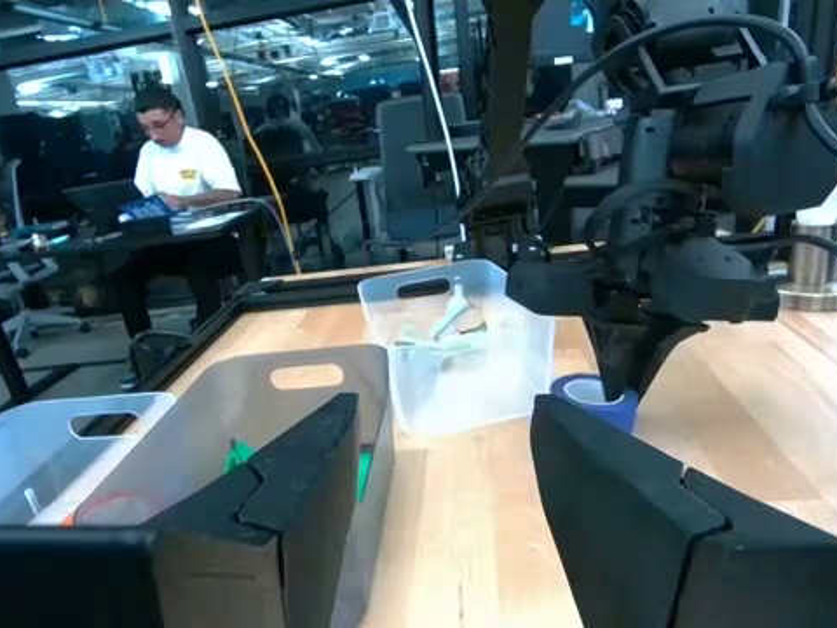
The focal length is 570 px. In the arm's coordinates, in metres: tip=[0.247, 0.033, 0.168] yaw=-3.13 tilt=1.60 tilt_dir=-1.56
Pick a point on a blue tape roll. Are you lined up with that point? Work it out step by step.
Blue tape roll: at (579, 389)
Going straight down, the gripper lands: below the image
Gap right in the image ≈ 0.114 m
Gap up in the image ≈ 0.298 m
Image right, in the arm's axes = (cos(yaw), sin(yaw)) = (cos(-3.13), sin(-3.13)) = (-1.000, -0.012)
Image up, in the arm's axes = (-sin(yaw), cos(yaw)) = (0.012, -1.000)
Move = gap right × image right + gap up × image up = 0.114 × (-1.000, -0.012) + 0.298 × (0.012, -1.000) = (-0.110, -0.299) m
Goal = tip + move = (0.247, 0.033) + (-0.110, -0.299) = (0.137, -0.266) m
Length of the move = √((-0.110)² + (-0.299)²) = 0.319 m
Lined up (within 0.02 m)? 0.319 ≥ 0.02, so no
